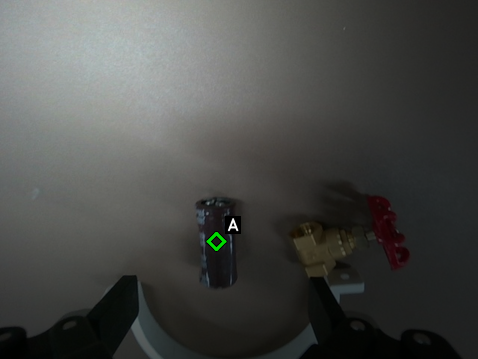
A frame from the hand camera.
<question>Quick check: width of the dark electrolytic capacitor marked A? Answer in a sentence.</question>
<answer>In reality, the dark electrolytic capacitor marked A is 26 millimeters wide.</answer>
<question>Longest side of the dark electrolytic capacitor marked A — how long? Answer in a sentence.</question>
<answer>The maximum extent of the dark electrolytic capacitor marked A is roughly 66 millimeters.</answer>
